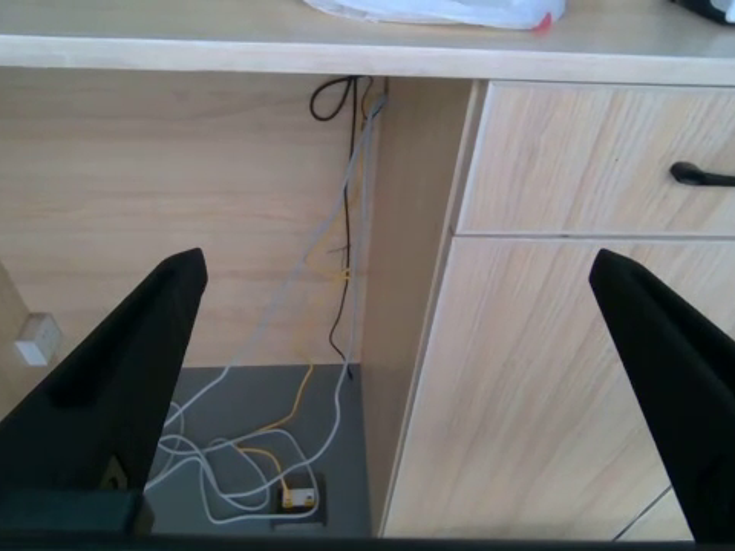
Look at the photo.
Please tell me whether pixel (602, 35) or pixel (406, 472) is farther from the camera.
Pixel (406, 472).
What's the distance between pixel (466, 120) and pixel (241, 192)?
63.7 cm.
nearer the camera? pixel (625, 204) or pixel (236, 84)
Pixel (625, 204).
